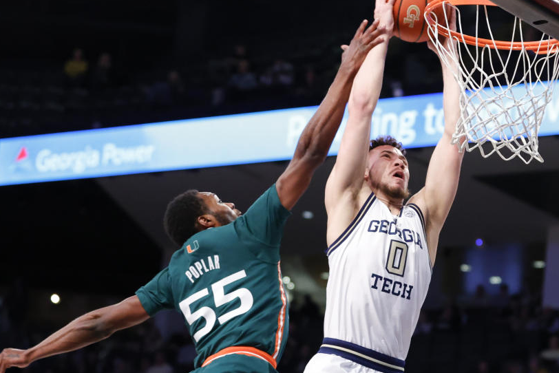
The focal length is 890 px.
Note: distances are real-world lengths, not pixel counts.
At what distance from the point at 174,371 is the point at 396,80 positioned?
6032 millimetres

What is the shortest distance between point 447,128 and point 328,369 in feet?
4.17

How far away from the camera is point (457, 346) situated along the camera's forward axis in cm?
1383

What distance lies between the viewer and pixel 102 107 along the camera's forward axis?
16647mm

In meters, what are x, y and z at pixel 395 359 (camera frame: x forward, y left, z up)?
(3.62, -0.47, -0.71)

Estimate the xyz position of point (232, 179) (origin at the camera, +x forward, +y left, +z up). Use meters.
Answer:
(15.61, 0.83, 0.13)

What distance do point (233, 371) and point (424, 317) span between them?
12.0 metres

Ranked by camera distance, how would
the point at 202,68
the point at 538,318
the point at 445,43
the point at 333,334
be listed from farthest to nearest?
the point at 202,68, the point at 538,318, the point at 445,43, the point at 333,334

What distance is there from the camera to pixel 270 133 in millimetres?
13792

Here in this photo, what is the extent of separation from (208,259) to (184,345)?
12.4m

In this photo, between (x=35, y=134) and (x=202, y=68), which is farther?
(x=202, y=68)

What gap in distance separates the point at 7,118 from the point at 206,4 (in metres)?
5.71

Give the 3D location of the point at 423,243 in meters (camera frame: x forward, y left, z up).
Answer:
(3.79, -0.61, -0.24)

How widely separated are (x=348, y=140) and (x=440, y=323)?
11.6 m

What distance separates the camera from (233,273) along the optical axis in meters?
3.93

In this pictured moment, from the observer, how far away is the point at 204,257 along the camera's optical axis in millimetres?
3994

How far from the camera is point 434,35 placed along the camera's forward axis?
4.26m

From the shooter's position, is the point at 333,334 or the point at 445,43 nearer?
the point at 333,334

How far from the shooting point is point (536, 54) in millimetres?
4439

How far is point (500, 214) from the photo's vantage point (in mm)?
16449

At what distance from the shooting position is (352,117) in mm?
3766

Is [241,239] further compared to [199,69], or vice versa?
[199,69]

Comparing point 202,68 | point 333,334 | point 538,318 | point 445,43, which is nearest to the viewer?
point 333,334
